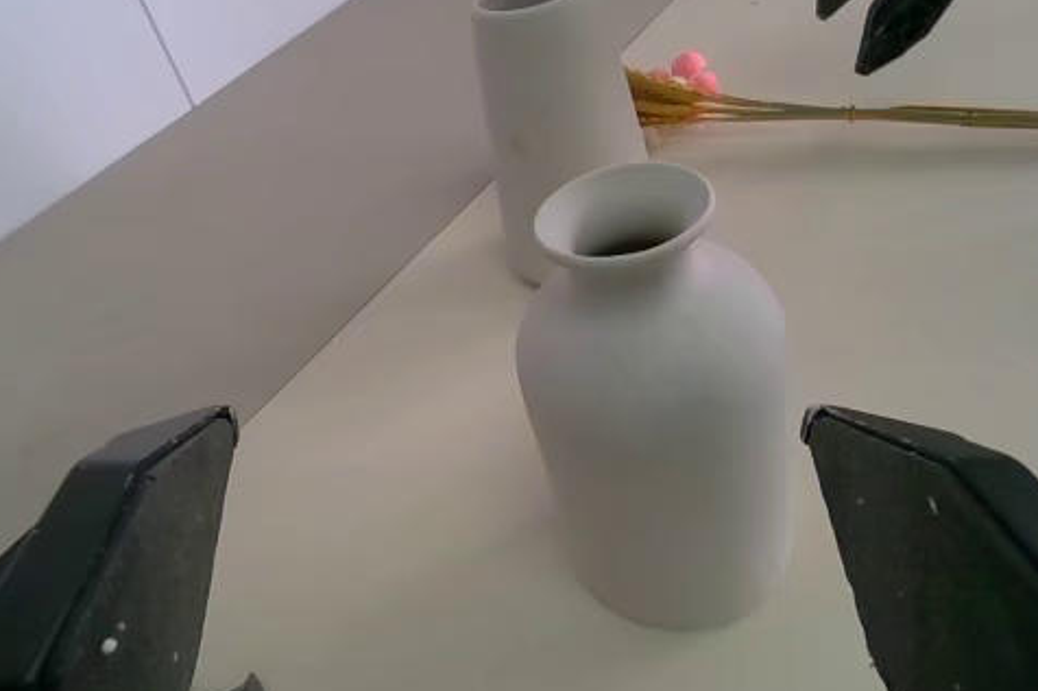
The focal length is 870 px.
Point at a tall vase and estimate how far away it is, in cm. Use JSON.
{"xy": [650, 338], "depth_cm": 22.0}
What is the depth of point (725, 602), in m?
0.275
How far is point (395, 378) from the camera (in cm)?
42.7
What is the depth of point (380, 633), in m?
0.318
